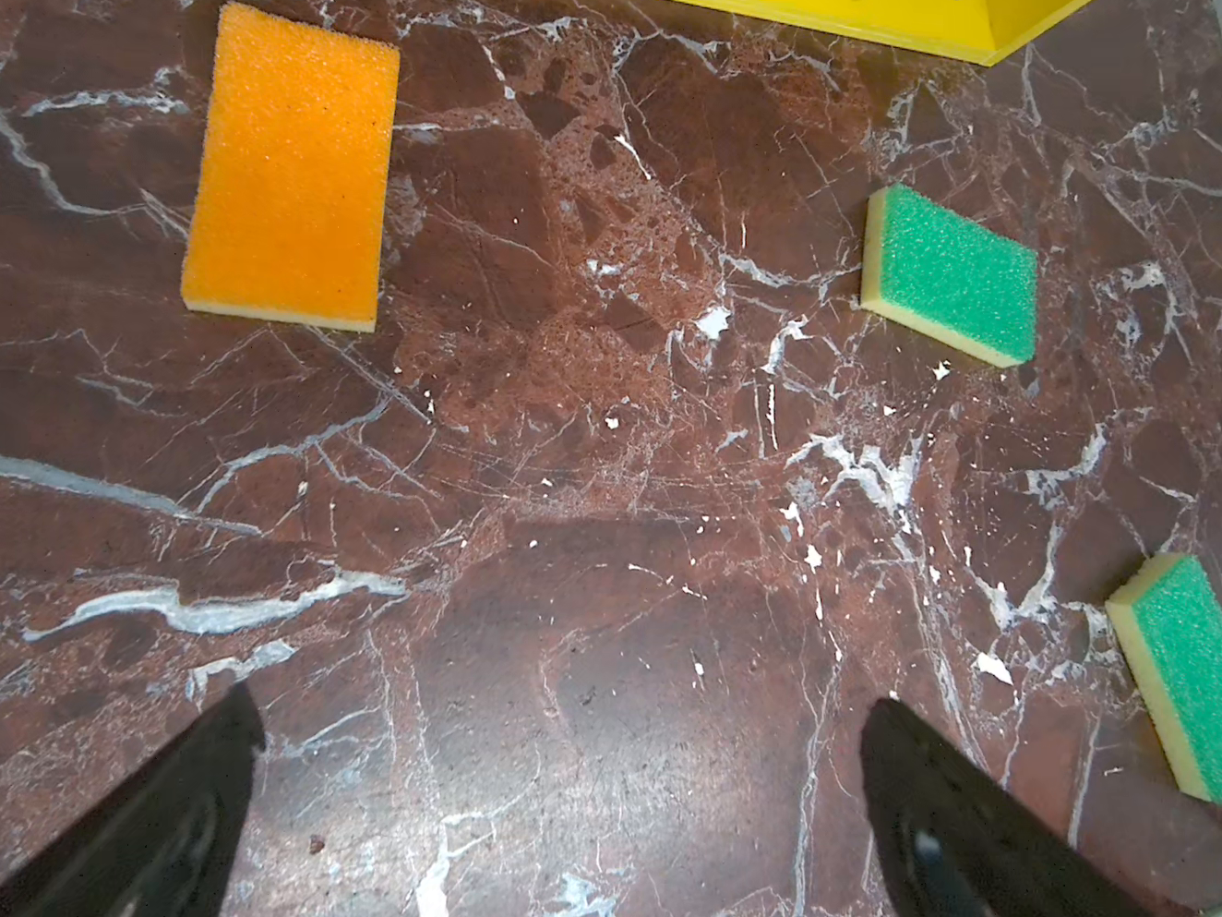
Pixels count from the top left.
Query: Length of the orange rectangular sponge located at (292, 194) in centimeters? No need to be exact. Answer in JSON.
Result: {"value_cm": 12}
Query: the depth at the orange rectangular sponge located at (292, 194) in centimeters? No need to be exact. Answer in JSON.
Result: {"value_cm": 24}
